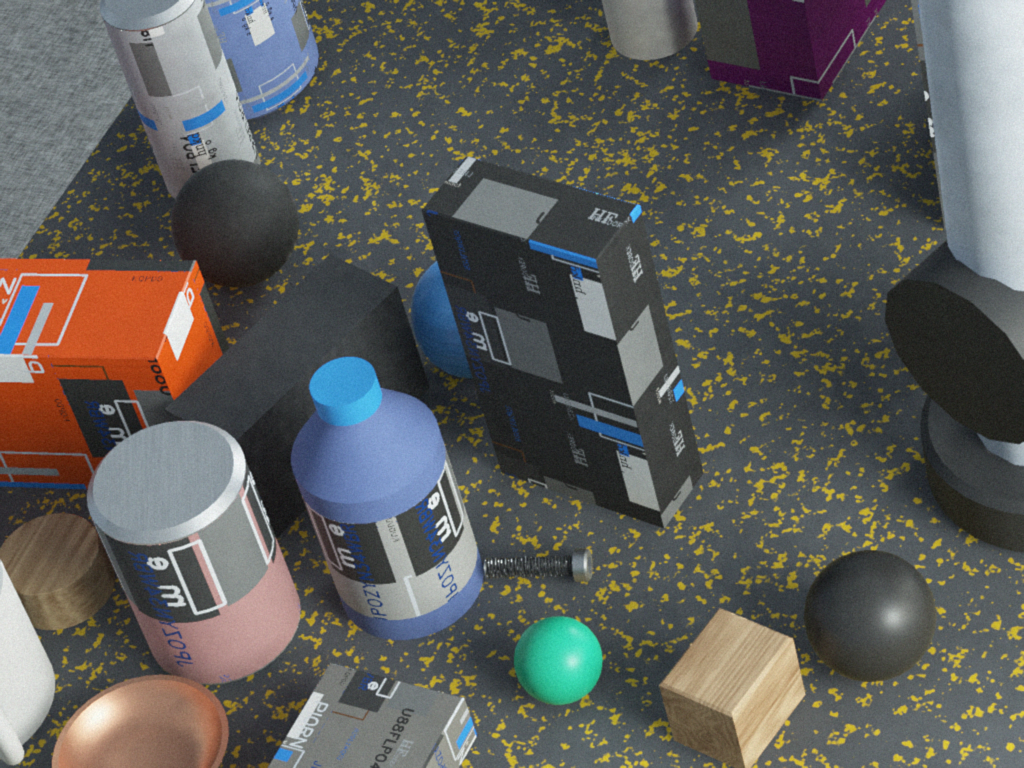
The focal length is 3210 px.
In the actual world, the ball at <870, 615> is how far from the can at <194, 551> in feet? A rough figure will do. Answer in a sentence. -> It's about 1 ft.
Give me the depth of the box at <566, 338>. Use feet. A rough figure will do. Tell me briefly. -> Close to 5 ft.
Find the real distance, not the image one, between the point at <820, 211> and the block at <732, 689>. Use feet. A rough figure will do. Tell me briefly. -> roughly 1 ft
